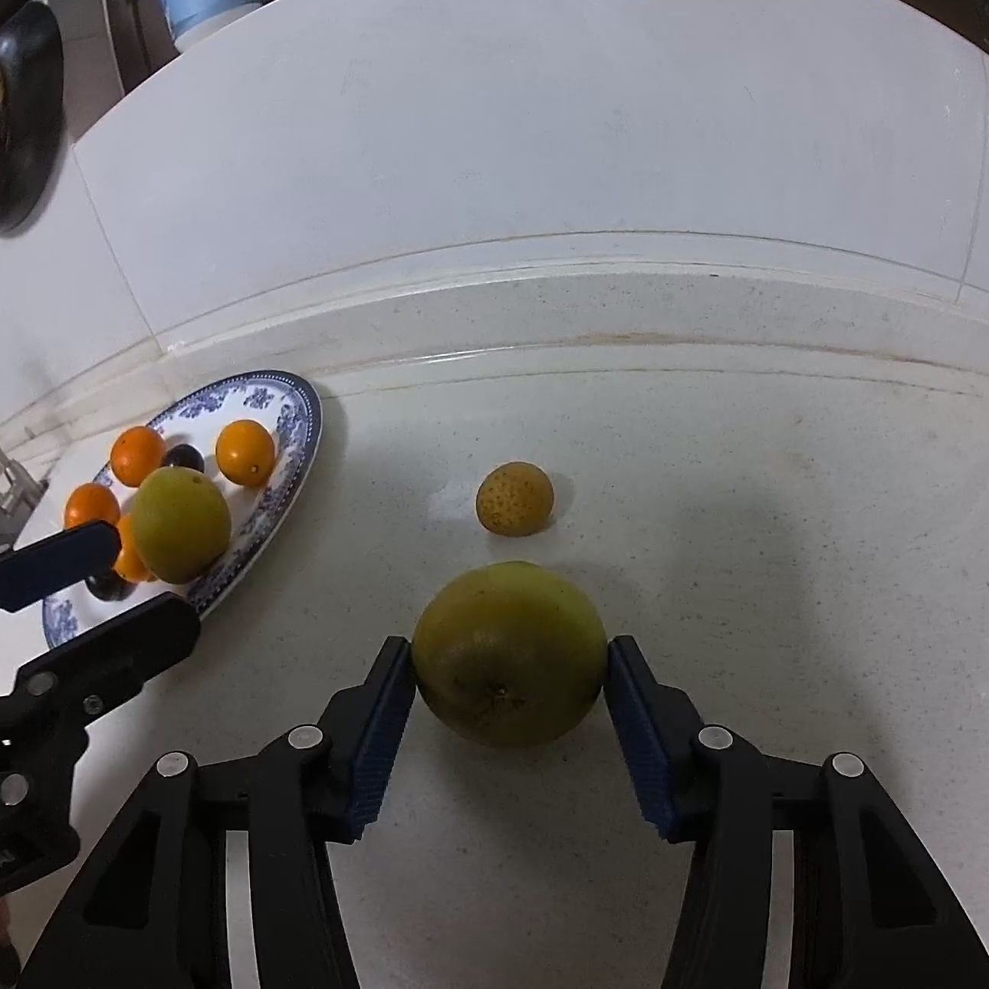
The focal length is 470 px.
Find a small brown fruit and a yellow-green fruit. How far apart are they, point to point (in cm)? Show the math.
Small brown fruit: at (517, 495), depth ≈ 15.7 cm
Yellow-green fruit: at (508, 648), depth ≈ 10.0 cm
Gap in the image plane ≈ 3.6 cm
Depth gap = 15.7 - 10.0 = 5.7 cm
Total distance = sqrt(gap in the image plane^2 + depth gap^2) = sqrt(3.6^2 + 5.7^2) = 6.7 cm
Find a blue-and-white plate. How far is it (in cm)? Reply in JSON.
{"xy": [282, 402], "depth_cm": 24.2}
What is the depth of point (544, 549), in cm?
16.6
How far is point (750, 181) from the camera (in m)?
0.171
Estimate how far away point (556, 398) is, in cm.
22.0
